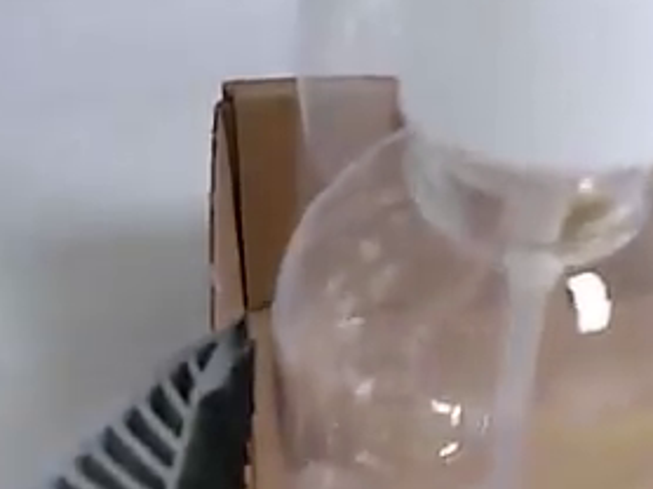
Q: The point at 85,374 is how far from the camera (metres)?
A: Around 0.215 metres.
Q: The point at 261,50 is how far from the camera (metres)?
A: Around 0.297 metres.
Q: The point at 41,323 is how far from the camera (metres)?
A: Around 0.225 metres.
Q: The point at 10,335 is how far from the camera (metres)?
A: Around 0.223 metres.
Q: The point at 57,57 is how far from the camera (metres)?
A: Around 0.297 metres.
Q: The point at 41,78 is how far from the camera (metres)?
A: Around 0.289 metres.
